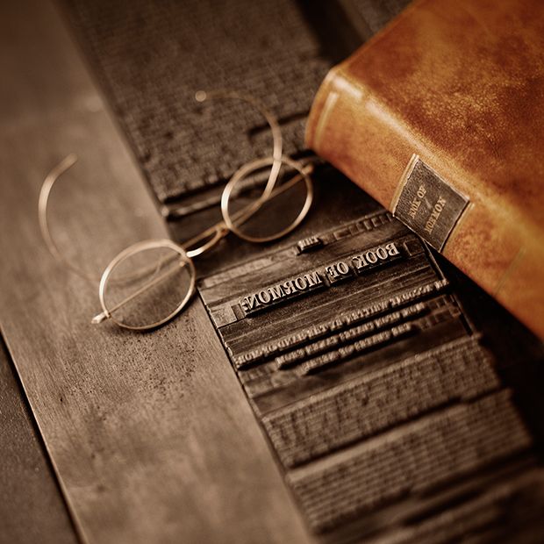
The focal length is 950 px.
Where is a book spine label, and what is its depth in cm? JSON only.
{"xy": [427, 204], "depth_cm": 38.3}
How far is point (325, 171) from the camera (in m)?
0.432
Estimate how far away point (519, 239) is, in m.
0.360
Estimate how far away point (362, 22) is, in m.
0.465
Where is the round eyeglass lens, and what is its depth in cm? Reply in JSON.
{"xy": [147, 284], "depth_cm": 41.4}
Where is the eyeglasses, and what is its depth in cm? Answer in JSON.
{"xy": [168, 261], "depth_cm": 41.8}
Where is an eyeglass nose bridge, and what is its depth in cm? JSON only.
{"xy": [210, 243], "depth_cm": 41.8}
